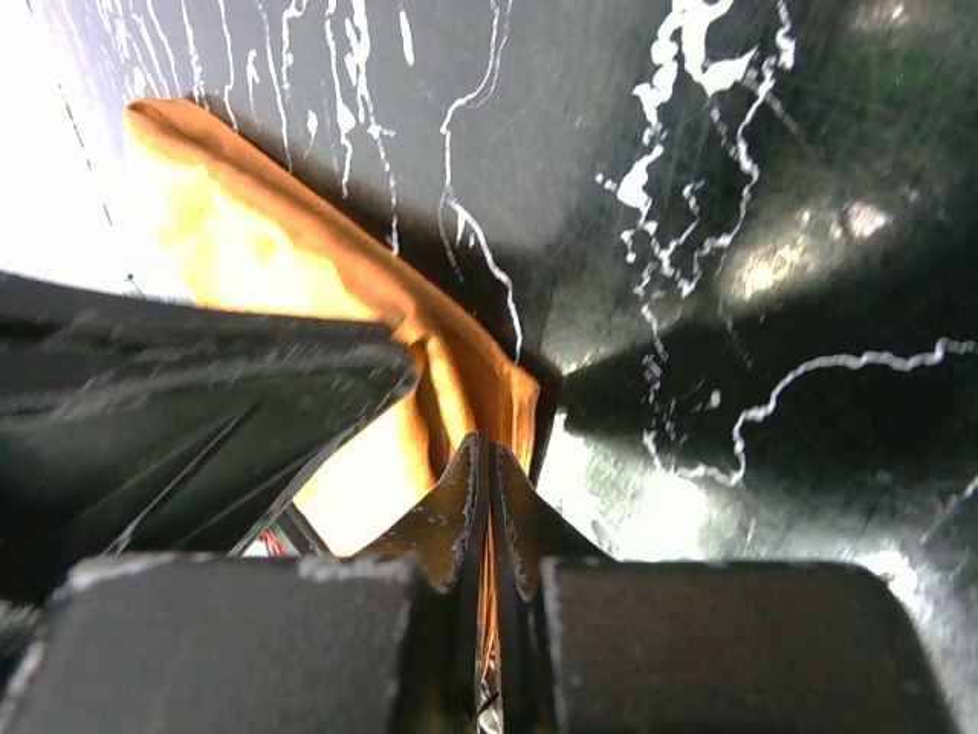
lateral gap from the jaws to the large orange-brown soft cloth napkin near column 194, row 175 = Left by 10.6 centimeters.
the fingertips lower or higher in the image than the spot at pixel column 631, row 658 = Higher.
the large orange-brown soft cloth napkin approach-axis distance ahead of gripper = 11.1 centimeters.
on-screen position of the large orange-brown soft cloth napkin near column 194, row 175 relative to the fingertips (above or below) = Above.
